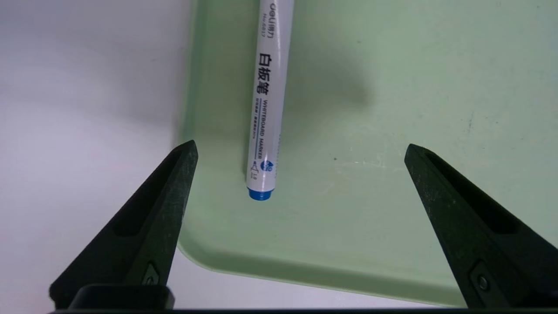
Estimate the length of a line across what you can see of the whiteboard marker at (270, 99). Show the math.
Actual span ≈ 1.5 cm
Endpoints: (253, 98), (284, 100)
Span in pixels = √((284 − 253)² + (100 − 98)²) = 31 px
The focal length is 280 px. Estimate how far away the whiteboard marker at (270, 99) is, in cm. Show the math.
Distance = focal length × actual span / span in pixels = 280 × 1.5 / 31 = 13.5 cm
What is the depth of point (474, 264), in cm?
7.9
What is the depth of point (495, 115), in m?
0.160
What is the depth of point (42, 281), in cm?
19.5
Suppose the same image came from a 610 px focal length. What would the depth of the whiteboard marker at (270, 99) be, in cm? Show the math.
Distance = focal length × actual span / span in pixels = 610 × 1.5 / 31 = 29.5 cm
